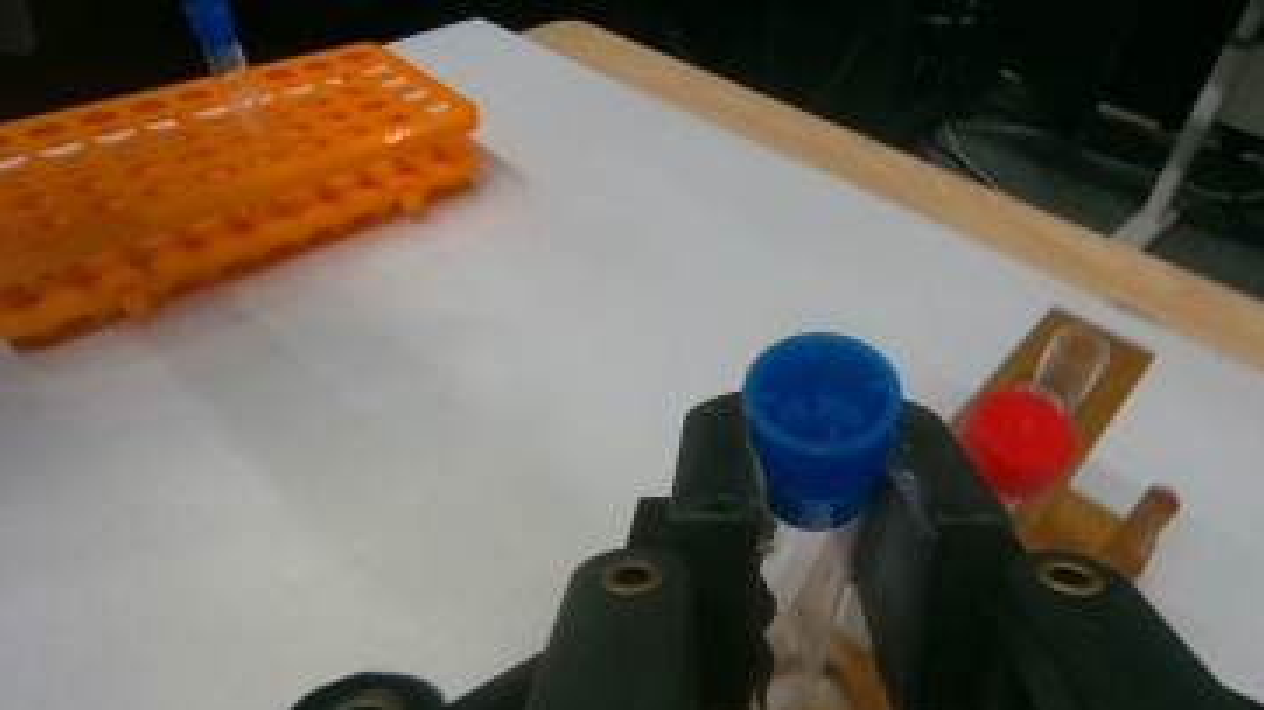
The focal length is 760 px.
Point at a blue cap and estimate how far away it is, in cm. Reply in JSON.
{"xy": [821, 389], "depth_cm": 9.1}
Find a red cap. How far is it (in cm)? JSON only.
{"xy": [1017, 442], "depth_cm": 14.4}
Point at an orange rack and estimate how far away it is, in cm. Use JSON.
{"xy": [152, 201], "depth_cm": 33.4}
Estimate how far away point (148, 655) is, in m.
0.240
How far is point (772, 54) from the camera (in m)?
1.562
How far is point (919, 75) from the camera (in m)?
1.723
